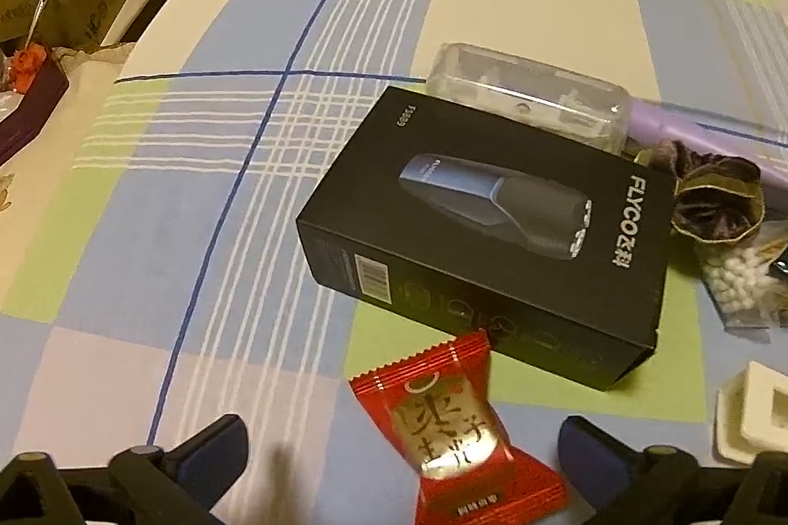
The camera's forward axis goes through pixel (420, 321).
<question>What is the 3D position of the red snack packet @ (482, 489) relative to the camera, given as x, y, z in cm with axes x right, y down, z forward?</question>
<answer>2.4, 6.0, 15.3</answer>
